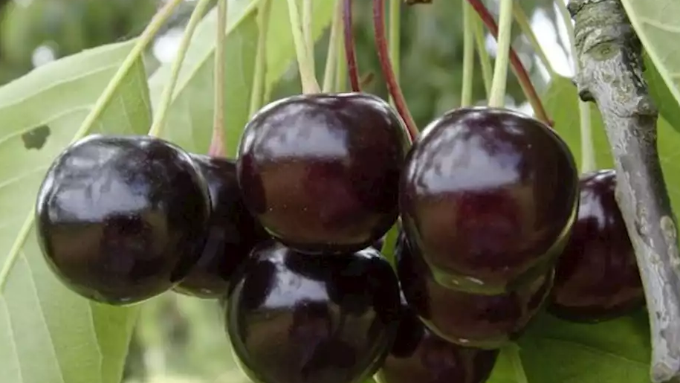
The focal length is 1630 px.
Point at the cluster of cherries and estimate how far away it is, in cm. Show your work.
Pixel: (337, 231)
Endpoints: (37, 217), (632, 260)
Size in the image = √((632 - 37)² + (260 - 217)²) = 597 px
Actual size ≈ 7.8 cm
Distance from the camera = focal length · actual size / size in the image = 1630 · 7.8 / 597 = 21.3 cm
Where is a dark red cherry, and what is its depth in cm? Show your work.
Pixel: (488, 197)
Endpoints: (469, 291), (507, 109)
Size in the image = √((507 - 469)² + (291 - 109)²) = 186 px
Actual size ≈ 2.2 cm
Distance from the camera = focal length · actual size / size in the image = 1630 · 2.2 / 186 = 19.3 cm
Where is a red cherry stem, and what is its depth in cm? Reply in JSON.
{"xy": [475, 2], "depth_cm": 23.3}
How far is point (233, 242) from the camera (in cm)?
23.0
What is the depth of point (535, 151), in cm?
19.3
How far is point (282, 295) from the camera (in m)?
0.214
